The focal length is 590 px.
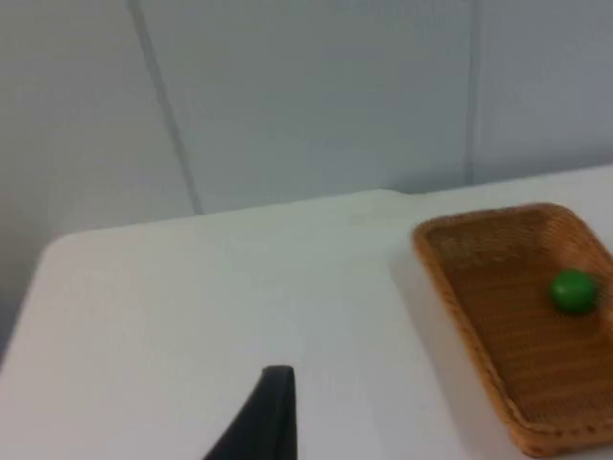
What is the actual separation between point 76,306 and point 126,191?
0.18 meters

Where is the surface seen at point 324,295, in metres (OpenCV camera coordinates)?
(0.017, 0.066, 0.700)

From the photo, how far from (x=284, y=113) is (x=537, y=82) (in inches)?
13.74

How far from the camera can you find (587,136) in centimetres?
87.7

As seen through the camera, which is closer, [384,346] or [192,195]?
[384,346]

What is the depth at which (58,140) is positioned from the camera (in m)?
0.76

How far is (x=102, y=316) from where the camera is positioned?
0.70m

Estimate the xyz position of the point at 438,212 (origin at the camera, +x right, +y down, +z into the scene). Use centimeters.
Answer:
(17.8, -4.0, 81.8)

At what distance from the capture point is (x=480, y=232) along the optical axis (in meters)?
0.69

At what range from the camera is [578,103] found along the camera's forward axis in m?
0.84

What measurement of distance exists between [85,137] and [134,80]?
10.6 cm

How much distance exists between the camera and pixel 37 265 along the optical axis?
0.88 meters

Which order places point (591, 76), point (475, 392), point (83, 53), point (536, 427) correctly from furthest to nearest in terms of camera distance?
point (591, 76), point (83, 53), point (475, 392), point (536, 427)

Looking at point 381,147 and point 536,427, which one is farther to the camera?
point 381,147

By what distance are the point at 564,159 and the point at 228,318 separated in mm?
567

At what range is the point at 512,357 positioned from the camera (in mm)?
589

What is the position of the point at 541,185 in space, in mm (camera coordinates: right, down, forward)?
(333, -80, 852)

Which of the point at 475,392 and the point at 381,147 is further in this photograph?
the point at 381,147

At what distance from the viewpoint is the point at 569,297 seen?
608 millimetres

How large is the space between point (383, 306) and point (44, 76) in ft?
1.60

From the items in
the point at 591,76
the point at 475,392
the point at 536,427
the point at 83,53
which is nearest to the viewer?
the point at 536,427

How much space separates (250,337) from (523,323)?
29.4 cm

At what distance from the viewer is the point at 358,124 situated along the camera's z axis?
2.655 ft
